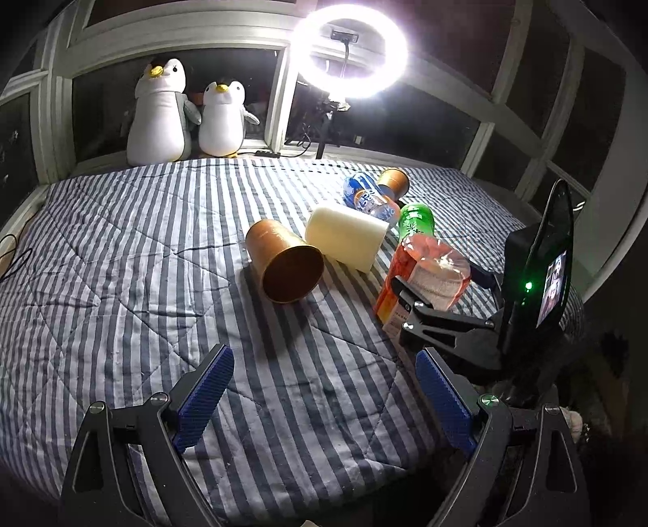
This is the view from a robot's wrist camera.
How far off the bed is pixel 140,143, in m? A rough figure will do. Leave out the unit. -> 0.06
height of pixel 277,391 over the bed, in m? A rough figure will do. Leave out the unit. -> 0.00
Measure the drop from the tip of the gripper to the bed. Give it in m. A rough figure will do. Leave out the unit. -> 0.10
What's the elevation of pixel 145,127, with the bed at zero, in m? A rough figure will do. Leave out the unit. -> 0.10
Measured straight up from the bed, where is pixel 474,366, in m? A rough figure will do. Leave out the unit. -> 0.10
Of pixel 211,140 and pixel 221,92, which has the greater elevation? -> pixel 221,92
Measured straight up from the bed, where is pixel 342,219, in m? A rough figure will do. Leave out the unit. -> 0.06
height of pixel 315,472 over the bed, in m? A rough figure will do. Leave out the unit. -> 0.00
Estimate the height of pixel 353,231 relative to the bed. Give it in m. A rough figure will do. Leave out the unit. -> 0.06
